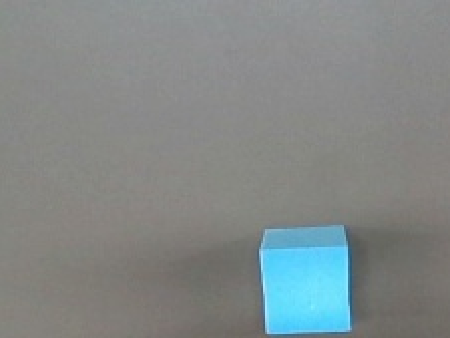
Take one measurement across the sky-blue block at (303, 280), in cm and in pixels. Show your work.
Actual size ≈ 5.7 cm
Edges: (263, 283), (348, 278)
Apparent size = √((348 - 263)² + (283 - 278)²) = 85 px
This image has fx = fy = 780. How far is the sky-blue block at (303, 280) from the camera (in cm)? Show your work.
Depth = focal length · actual size / apparent size = 780 · 5.7 / 85 = 52.3 cm
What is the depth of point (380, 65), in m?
0.554
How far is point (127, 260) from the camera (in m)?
0.591
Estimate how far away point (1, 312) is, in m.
0.603
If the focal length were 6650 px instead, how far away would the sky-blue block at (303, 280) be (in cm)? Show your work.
Depth = focal length · actual size / apparent size = 6650 · 5.7 / 85 = 445.9 cm
